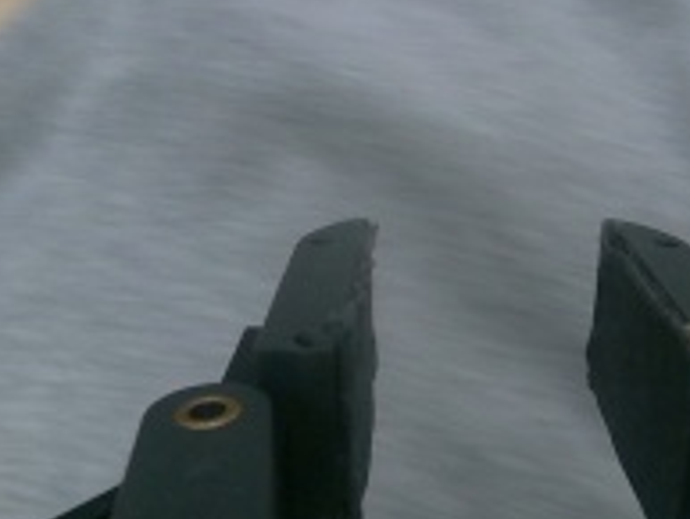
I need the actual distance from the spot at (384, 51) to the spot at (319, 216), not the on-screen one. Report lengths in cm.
~6 cm
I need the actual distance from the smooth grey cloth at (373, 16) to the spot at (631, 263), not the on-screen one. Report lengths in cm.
~16 cm
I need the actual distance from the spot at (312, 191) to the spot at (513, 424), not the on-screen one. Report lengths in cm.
~8 cm
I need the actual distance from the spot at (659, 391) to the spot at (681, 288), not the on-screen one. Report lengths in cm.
~1 cm
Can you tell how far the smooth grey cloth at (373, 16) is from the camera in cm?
Around 22 cm.
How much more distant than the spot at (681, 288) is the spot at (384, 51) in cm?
Estimated 14 cm.
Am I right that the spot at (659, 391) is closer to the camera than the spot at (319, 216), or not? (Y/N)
Y
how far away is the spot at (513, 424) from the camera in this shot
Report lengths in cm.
About 16 cm.
